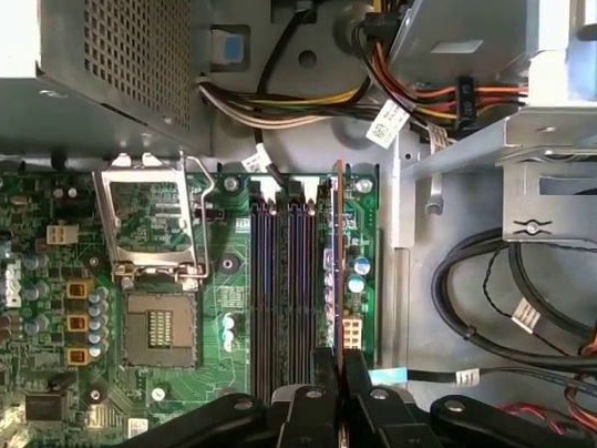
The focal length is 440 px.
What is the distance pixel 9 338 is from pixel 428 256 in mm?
242

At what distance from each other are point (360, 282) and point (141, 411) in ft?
0.471

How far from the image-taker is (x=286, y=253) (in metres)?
0.234

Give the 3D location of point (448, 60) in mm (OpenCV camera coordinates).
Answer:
(65, -71, 189)

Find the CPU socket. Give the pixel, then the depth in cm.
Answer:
(157, 323), 24.3 cm

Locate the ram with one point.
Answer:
[335,265]

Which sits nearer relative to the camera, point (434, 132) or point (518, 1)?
point (518, 1)

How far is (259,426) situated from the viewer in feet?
0.350

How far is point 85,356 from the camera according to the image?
23.8 centimetres

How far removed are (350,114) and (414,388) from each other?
0.522ft

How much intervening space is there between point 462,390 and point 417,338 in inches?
1.53

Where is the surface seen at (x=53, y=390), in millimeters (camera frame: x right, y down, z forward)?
(-138, 94, 248)

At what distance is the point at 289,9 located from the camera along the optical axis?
0.244m

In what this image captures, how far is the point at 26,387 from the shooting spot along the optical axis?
0.817 feet

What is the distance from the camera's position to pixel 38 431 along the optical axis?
249mm

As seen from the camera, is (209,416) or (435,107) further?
(435,107)

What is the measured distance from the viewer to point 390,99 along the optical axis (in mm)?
198

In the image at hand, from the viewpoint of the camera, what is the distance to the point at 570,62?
8.8 centimetres
